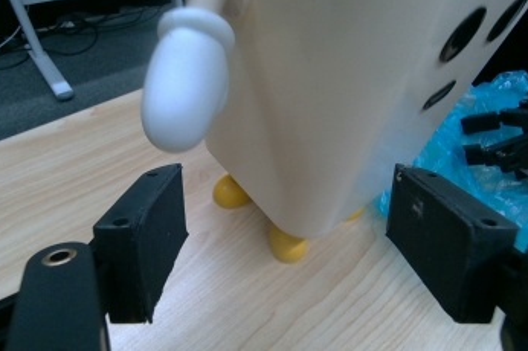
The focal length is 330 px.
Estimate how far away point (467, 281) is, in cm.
7.0
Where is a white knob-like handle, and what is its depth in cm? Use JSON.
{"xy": [186, 80], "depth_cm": 11.1}
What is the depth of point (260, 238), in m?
0.313
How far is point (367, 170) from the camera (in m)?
0.193
